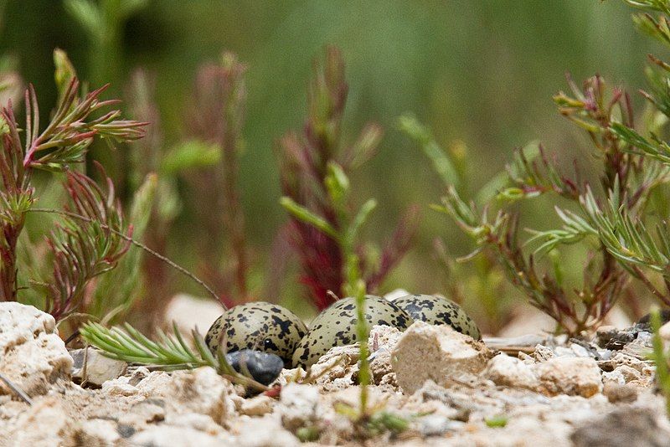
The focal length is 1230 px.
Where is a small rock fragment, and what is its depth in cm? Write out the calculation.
Position in the image: (435, 356)
Opposite edges: (394, 360), (489, 351)
Span in pixels = sqrt((489 - 394)^2 + (360 - 351)^2) = 95 px
Actual span ≈ 2.9 cm
Depth = focal length * actual span / span in pixels = 1230 * 2.9 / 95 = 37.5 cm
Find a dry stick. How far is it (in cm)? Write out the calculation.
Position in the image: (134, 243)
Opposite edges: (33, 208), (226, 308)
Span in pixels = sqrt((226 - 33)^2 + (308 - 208)^2) = 217 px
Actual span ≈ 7.2 cm
Depth = focal length * actual span / span in pixels = 1230 * 7.2 / 217 = 40.8 cm
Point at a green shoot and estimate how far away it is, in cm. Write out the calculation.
Position in the image: (162, 351)
Opposite edges: (79, 331), (267, 387)
Span in pixels = sqrt((267 - 79)^2 + (387 - 331)^2) = 196 px
Actual span ≈ 5.8 cm
Depth = focal length * actual span / span in pixels = 1230 * 5.8 / 196 = 36.4 cm
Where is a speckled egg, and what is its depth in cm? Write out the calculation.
Position in the image: (345, 326)
Opposite edges: (293, 354), (396, 305)
Span in pixels = sqrt((396 - 293)^2 + (354 - 305)^2) = 114 px
Actual span ≈ 3.8 cm
Depth = focal length * actual span / span in pixels = 1230 * 3.8 / 114 = 41.0 cm
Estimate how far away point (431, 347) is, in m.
0.365
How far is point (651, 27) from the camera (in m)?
0.411
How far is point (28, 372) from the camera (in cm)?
36.3
